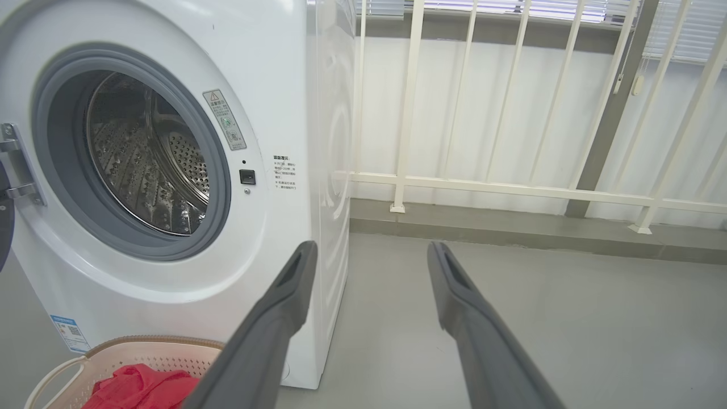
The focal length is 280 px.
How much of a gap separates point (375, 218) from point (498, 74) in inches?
31.30

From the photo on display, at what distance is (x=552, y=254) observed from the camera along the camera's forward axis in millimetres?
1179

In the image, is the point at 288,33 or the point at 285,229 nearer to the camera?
the point at 288,33

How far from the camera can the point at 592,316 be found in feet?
2.777

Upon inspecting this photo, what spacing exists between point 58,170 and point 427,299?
35.65 inches

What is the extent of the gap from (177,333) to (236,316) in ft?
0.478

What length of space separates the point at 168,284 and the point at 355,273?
1.965 feet

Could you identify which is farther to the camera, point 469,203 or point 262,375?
point 469,203

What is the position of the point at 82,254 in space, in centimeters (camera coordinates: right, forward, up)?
(-52.3, 50.4, -5.1)

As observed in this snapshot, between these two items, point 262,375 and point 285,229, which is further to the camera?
point 285,229

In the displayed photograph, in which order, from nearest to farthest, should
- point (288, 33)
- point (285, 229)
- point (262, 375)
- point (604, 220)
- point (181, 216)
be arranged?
point (262, 375) → point (288, 33) → point (285, 229) → point (181, 216) → point (604, 220)

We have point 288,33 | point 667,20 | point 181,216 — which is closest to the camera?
point 288,33

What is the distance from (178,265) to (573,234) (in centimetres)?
144.3

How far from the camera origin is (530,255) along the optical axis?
3.847 ft

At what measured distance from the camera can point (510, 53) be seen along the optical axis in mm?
1125

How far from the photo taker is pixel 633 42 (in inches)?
40.52

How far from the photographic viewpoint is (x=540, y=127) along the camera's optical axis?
1215 millimetres

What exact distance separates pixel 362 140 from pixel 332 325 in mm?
888

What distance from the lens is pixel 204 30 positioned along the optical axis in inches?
12.67

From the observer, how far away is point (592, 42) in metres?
1.076

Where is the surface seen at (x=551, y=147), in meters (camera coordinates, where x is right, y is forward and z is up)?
(0.847, 1.247, 0.362)

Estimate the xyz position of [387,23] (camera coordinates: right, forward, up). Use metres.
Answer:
(0.096, 1.120, 0.829)

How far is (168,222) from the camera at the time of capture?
0.695 metres
